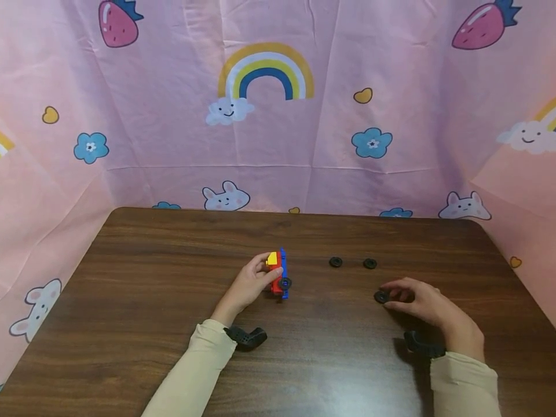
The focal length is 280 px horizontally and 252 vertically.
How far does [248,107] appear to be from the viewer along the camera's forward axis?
22.81 inches

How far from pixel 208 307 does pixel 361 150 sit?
0.500 metres

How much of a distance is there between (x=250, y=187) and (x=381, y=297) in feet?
1.351

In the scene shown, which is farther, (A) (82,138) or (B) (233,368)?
(A) (82,138)

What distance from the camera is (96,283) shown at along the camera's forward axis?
0.580 meters

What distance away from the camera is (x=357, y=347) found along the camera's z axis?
0.529 meters

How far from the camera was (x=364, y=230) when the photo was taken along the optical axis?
740 millimetres

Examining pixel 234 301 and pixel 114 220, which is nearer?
pixel 234 301

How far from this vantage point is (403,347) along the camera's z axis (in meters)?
0.531

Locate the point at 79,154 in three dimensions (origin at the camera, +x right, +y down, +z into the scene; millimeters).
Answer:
(-429, -131, 570)

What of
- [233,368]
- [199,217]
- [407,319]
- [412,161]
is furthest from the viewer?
[199,217]

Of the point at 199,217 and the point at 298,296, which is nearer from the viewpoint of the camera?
the point at 298,296

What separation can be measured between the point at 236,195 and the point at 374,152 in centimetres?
35.6

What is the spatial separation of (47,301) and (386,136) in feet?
2.594

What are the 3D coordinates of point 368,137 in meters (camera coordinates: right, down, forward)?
(0.192, -0.169, 0.608)

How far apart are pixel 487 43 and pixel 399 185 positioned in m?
0.328

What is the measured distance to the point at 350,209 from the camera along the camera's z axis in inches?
30.19

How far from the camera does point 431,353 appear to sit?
1.568ft

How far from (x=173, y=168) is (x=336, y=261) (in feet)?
1.534

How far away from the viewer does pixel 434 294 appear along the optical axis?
1.717 feet

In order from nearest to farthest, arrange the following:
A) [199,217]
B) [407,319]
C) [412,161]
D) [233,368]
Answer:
1. [233,368]
2. [407,319]
3. [412,161]
4. [199,217]

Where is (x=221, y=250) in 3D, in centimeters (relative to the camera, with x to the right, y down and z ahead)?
(-13.7, 11.1, 66.2)

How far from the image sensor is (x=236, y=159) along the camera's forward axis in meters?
0.664
